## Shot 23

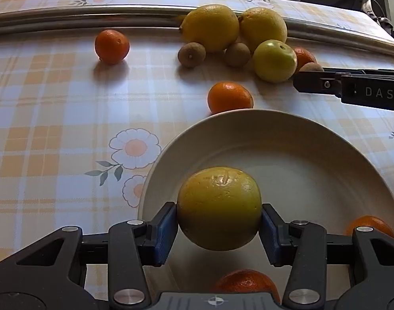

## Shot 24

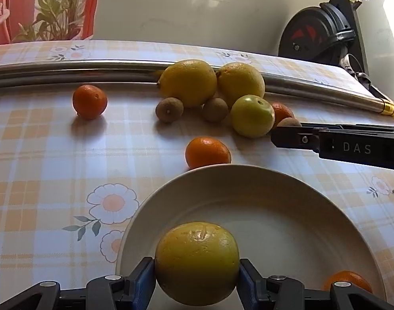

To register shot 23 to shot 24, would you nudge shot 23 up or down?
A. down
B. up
A

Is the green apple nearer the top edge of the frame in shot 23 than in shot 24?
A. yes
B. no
A

